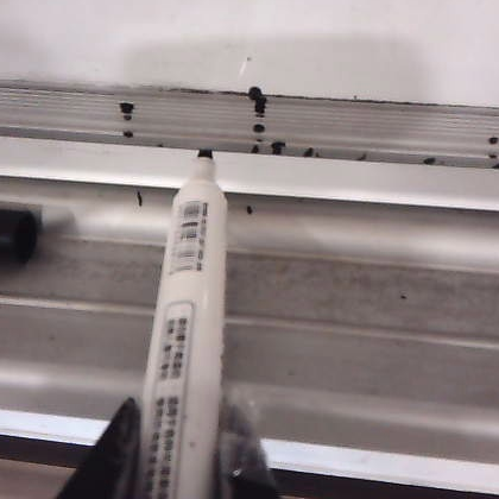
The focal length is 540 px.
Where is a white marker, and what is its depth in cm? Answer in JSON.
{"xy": [183, 379], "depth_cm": 9.7}
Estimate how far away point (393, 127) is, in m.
0.14
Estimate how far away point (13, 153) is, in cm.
16.4
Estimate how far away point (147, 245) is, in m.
0.16
